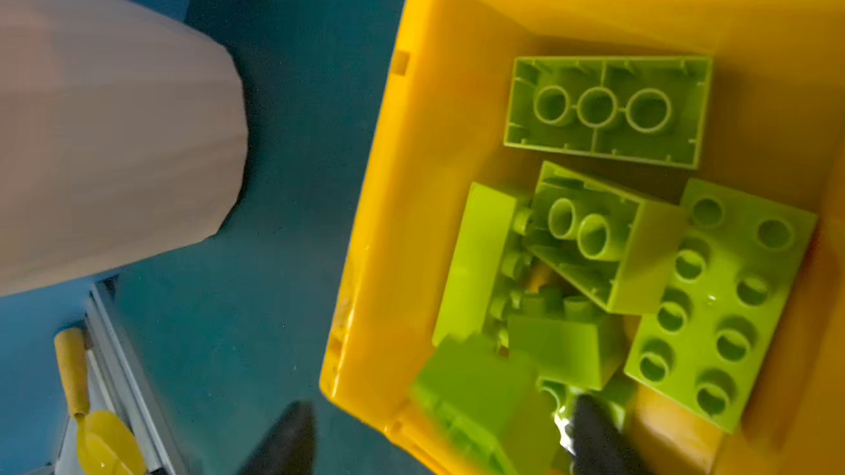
1. Which way, left or right, should the small green brick at (491,261) be dragged across the image to reach the lime green lego at (704,340)?
right
2. Would a 1 centimetre advance along the gripper axis leave the fingertips short of the level of the lime green lego at (704,340)?
yes
3. Up or down in the image: which way must the lime green lego at (704,340) move to reach the small green brick at (491,261)?
up
